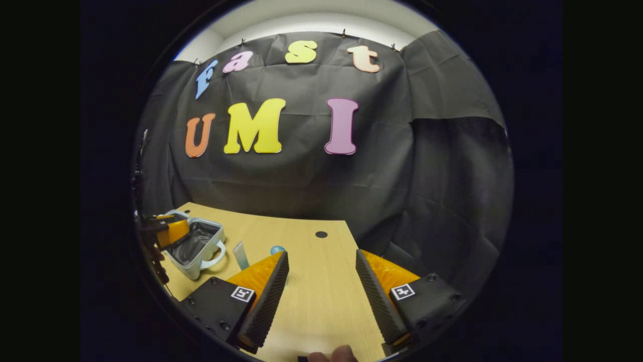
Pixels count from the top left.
How far away from the viewer does the point at (190, 179) sit? I need it in meters. Tell me briefly.
Answer: 0.766 metres or so.
Quick one: depth of the point at (346, 139)? I need it in meters. Tell me briefly.
Answer: 0.728 metres, roughly.
camera to the point at (363, 112) distance pls
I need it in meters. Tell me briefly.
Answer: Maybe 0.722 metres.
